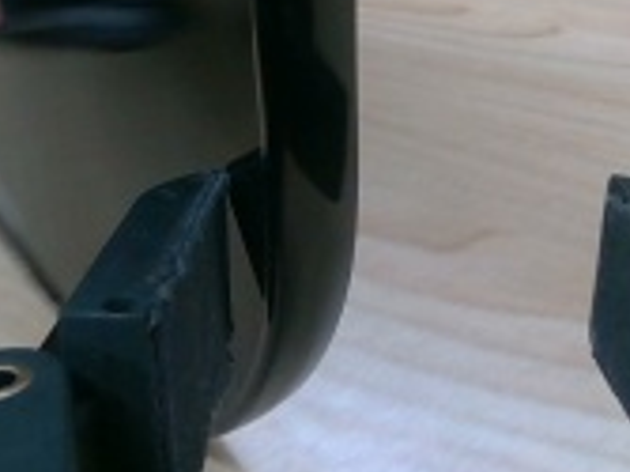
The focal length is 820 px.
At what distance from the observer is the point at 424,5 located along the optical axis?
28.1cm

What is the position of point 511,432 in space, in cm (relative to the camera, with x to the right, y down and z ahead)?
(3.9, 3.9, 16.4)

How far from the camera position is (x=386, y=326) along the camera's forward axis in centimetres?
18.5

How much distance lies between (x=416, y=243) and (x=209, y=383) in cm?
12.2

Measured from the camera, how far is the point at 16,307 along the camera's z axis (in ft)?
0.656

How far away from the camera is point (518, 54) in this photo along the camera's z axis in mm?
255

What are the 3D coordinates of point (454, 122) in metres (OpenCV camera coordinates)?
(0.040, -0.033, 0.234)

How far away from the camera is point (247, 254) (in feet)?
0.325

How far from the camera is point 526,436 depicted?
16.3 centimetres

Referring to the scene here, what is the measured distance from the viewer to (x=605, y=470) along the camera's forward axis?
156 millimetres

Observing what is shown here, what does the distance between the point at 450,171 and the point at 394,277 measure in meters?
0.041

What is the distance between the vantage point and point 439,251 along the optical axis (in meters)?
0.200

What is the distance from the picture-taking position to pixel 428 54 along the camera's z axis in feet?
0.853

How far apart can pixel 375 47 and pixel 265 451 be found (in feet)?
0.482

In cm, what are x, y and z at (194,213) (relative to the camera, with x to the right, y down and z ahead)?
(-1.3, -0.2, 8.9)

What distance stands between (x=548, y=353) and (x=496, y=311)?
16mm
